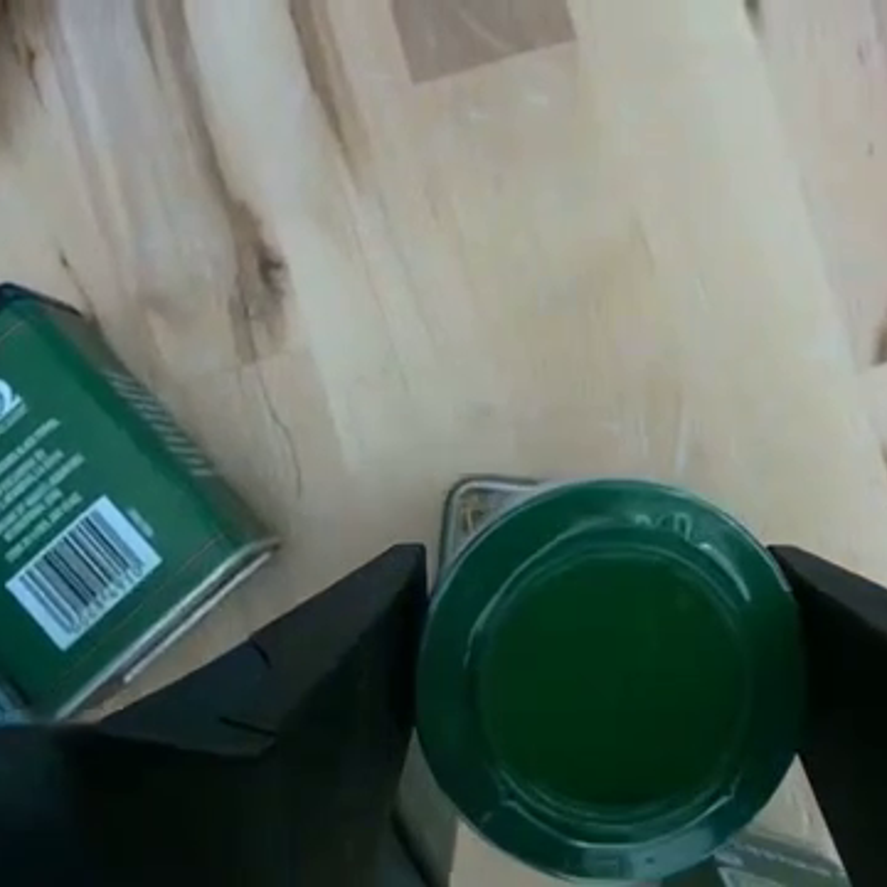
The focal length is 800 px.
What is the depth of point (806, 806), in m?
0.200
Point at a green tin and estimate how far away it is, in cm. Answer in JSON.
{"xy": [8, 452], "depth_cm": 16.9}
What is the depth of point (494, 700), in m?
0.085
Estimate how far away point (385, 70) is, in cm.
20.4
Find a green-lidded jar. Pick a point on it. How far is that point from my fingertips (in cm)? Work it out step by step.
Where the fingertips would meet: at (579, 591), depth: about 11.0 cm
Green-lidded jar: at (609, 681), depth: about 8.5 cm
Forward = object depth - fingertip depth = 8.5 - 11.0 = -2.5 cm
Right of the fingertips: about 0.1 cm
Down from the fingertips: about 0.5 cm
Distance = sqrt(forward^2 + right^2 + down^2) = sqrt((-2.5)^2 + 0.1^2 + 0.5^2) = 2.6 cm
